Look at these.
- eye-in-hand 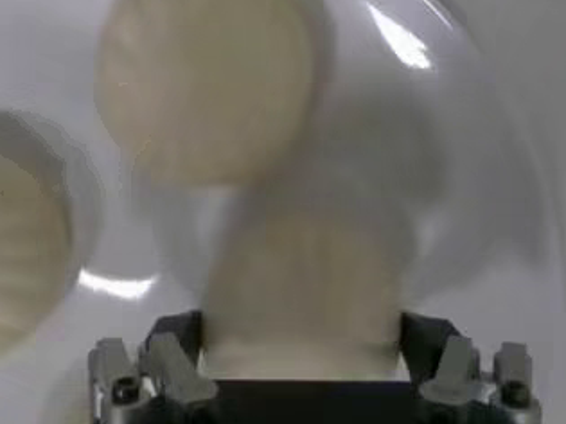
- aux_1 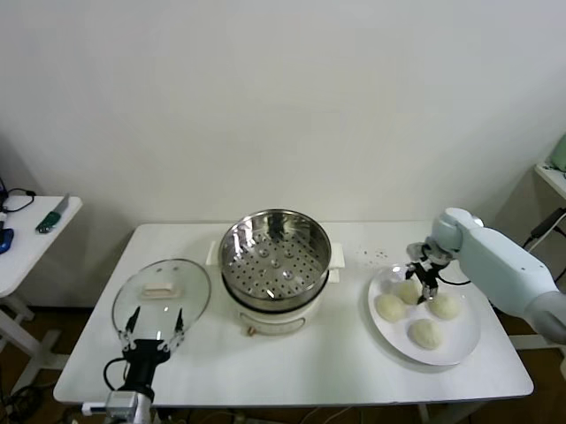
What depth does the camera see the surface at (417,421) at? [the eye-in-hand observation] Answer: Maybe 0.152 metres.
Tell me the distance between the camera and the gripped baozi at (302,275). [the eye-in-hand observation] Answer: Approximately 0.228 metres.
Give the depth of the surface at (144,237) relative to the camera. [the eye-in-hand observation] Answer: Roughly 0.237 metres from the viewpoint.
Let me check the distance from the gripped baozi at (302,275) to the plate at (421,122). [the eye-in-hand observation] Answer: They're about 0.075 metres apart.
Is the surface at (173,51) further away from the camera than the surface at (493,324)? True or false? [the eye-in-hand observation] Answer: False.
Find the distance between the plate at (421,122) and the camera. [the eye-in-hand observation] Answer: I'd say 0.230 metres.
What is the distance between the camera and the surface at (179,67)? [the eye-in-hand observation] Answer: It's 0.203 metres away.
